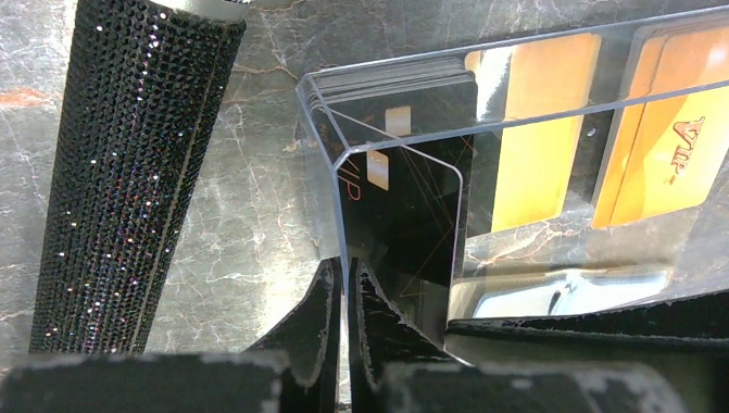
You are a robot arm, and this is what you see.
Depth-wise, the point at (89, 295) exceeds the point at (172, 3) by 4 centimetres.
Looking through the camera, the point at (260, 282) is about 21 centimetres away.
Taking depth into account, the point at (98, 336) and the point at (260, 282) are 7 centimetres apart.
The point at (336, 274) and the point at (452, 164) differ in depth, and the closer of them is the point at (336, 274).
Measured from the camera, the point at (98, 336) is 15 centimetres away.
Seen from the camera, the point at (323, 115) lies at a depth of 15 centimetres.
